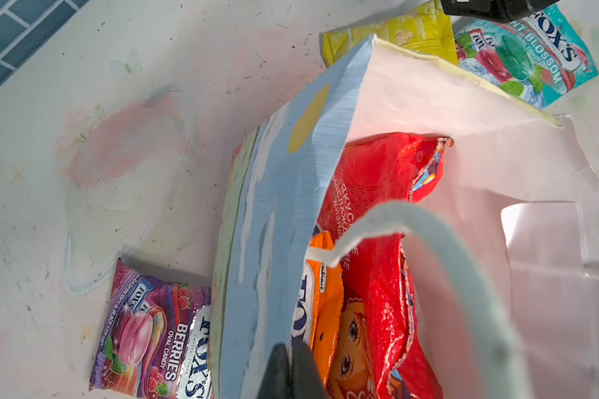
**Of the teal pack at (529, 55) or the red pack at (383, 387), which one would someone be wrong to call the one on the right in this photo?**
the red pack

**Taking error as where the robot ended minus where it should be, in image x increasing rightward: if it should be at the teal pack at (529, 55) but ended at the red pack at (383, 387), is the error positive or negative?**
negative

**For a time-of-flight sensor at the lens, would the red pack at (383, 387) or the teal pack at (529, 55) return its echo earlier? Answer the teal pack at (529, 55) or the red pack at (383, 387).**
the red pack

**If the arm drove the camera straight at either of the red pack at (383, 387) or the teal pack at (529, 55) at the same speed, which would leave more time to stop before impact?**
the teal pack

